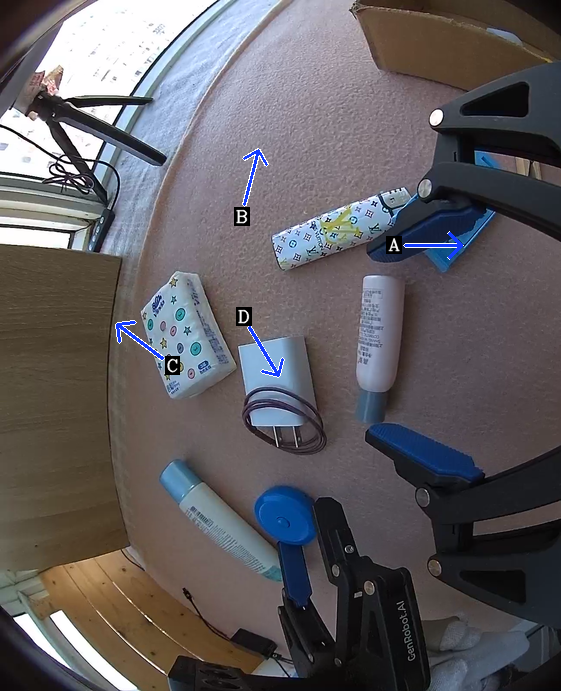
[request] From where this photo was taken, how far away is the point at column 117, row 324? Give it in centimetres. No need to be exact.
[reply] 24 cm
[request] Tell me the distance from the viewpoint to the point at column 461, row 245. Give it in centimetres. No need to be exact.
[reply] 11 cm
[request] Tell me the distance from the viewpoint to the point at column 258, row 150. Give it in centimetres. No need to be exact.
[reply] 15 cm
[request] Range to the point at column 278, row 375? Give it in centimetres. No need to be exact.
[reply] 13 cm
